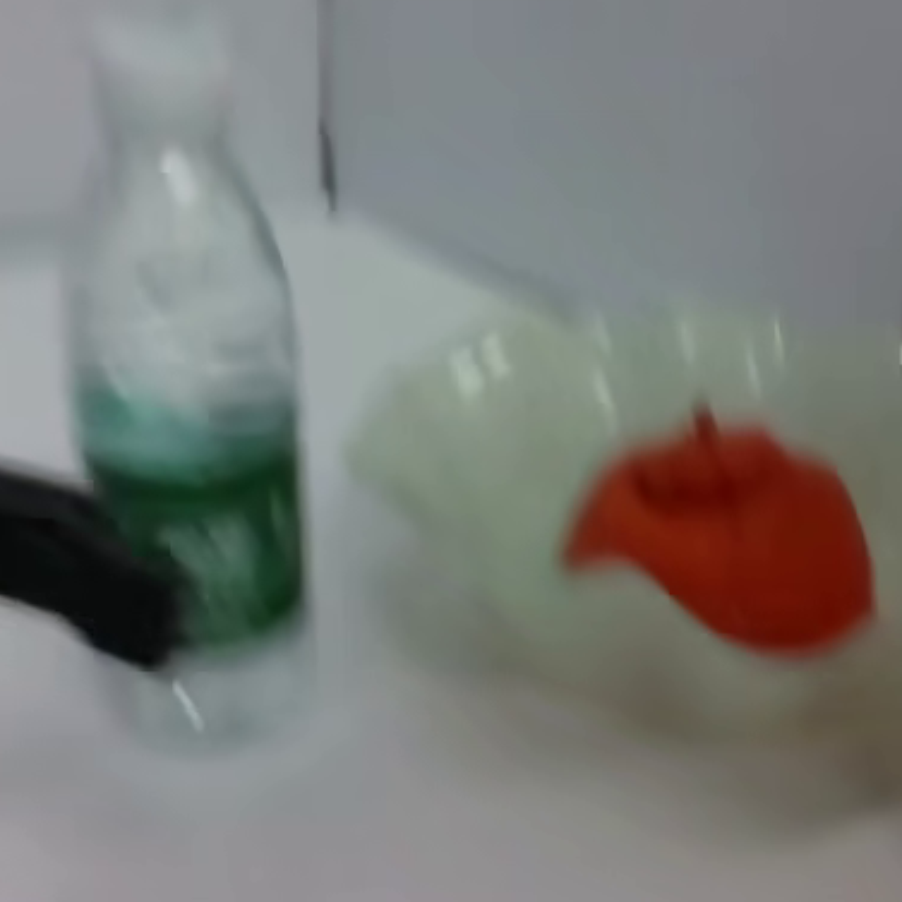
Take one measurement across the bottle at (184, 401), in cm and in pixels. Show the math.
Actual size ≈ 18.5 cm
Endpoints: (170, 22), (198, 739)
Size in the image = √((198 - 170)² + (739 - 22)²) = 718 px
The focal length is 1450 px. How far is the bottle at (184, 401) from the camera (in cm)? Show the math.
Depth = focal length × actual size / size in the image = 1450 × 18.5 / 718 = 37.4 cm
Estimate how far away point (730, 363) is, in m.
0.517
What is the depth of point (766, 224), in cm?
57.0
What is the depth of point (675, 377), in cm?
52.1
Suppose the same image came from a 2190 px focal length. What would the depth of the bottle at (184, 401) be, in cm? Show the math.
Depth = focal length × actual size / size in the image = 2190 × 18.5 / 718 = 56.4 cm
